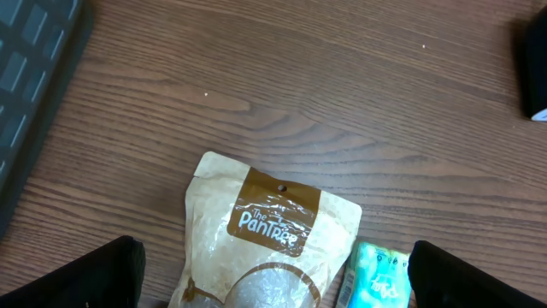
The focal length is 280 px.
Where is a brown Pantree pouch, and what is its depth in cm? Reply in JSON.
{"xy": [272, 228], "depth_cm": 23.0}
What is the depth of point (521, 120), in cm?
30.0
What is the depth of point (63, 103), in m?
0.25
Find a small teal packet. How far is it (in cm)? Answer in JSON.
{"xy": [377, 287], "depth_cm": 23.0}
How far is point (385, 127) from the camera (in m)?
0.28
